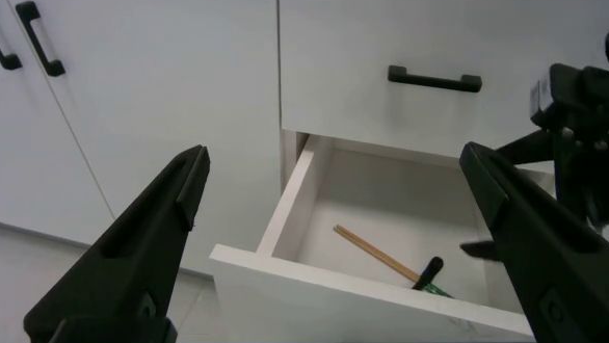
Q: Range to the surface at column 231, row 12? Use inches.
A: 15.5 inches
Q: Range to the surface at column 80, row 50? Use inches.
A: 18.7 inches
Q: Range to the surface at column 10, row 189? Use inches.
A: 28.2 inches
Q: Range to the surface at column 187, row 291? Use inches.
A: 31.1 inches
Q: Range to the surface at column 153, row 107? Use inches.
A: 19.7 inches
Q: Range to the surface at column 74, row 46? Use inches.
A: 18.7 inches
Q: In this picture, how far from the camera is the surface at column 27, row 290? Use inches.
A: 31.3 inches
